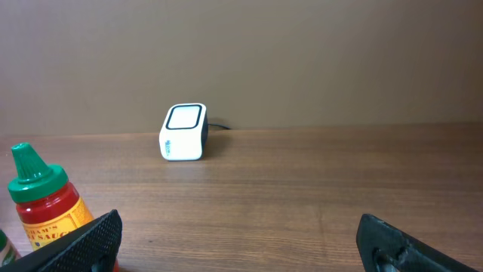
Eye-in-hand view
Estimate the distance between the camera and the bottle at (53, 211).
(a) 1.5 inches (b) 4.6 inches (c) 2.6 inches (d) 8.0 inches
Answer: d
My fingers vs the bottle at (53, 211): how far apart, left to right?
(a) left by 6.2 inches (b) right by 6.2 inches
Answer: a
